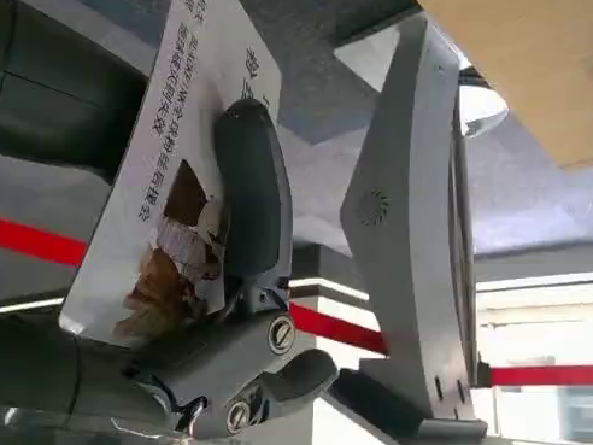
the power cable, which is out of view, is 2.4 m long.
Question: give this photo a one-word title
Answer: gripper

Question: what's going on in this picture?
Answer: dark gripper fingers are by a pale printed card with chinese writing, next to a grey upright device, with a red stripe running behind them.

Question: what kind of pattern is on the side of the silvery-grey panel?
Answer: small dots in a round swirl

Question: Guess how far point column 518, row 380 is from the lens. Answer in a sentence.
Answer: The camera is 1.30m from point column 518, row 380.

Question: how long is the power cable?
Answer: the power cable is 2.4 m long.

